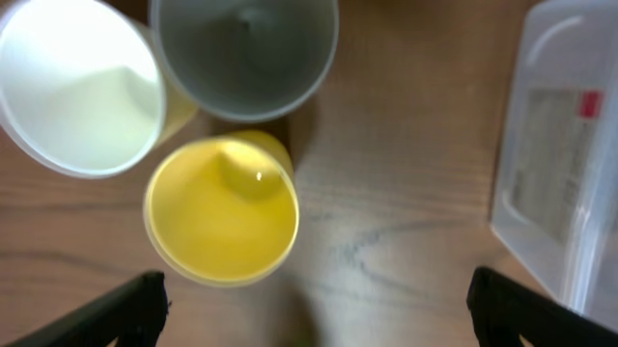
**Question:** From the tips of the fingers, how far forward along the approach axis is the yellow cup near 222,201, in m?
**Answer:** 0.116

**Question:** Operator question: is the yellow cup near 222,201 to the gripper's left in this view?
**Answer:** yes

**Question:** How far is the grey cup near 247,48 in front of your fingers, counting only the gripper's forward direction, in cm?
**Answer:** 14.8

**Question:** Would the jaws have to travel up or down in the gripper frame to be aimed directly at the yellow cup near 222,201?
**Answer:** down

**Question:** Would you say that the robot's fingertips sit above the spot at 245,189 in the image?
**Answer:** no

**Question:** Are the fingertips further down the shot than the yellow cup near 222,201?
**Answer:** yes

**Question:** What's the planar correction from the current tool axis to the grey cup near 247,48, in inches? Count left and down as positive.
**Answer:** [1.6, -2.2]

